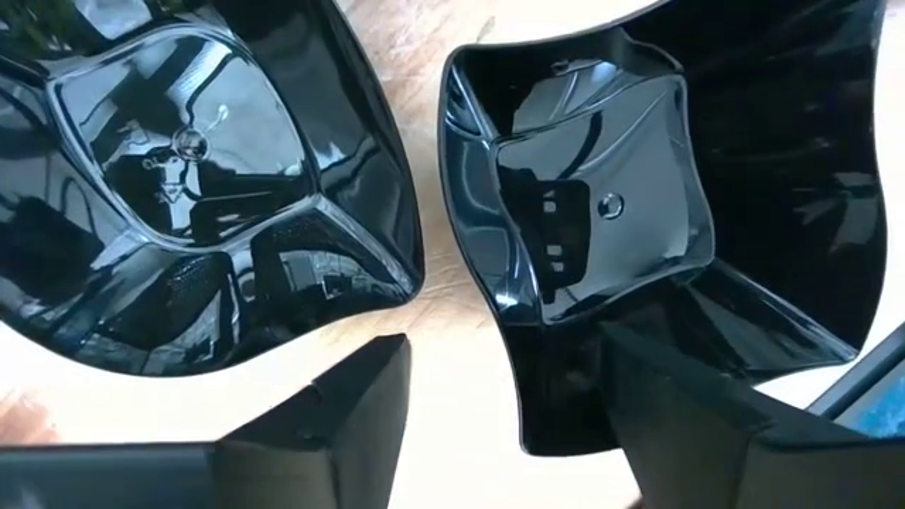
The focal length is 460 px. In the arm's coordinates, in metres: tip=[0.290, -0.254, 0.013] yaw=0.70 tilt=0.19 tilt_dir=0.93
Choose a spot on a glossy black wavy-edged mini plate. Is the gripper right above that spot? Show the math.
Glossy black wavy-edged mini plate: pixel (665, 192)
Spot straight below the gripper: (472, 294)
Gap right in the image ≈ 0.053 m
Gap up in the image ≈ 0.030 m
Image right, in the arm's axes = (cos(yaw), sin(yaw)) = (cos(0.70), sin(0.70)) = (0.765, 0.644)
Image up, in the arm's axes = (-sin(yaw), cos(yaw)) = (-0.644, 0.765)
Move = gap right · image right + gap up · image up = 0.053 · (0.765, 0.644) + 0.030 · (-0.644, 0.765) = (0.021, 0.057) m
New position = tip + move = (0.290, -0.254) + (0.021, 0.057) = (0.311, -0.197) m
Distance to move = √(0.021² + 0.057²) = 0.061 m
Lined up (within 0.02 m)? 0.061 ≥ 0.02, so no
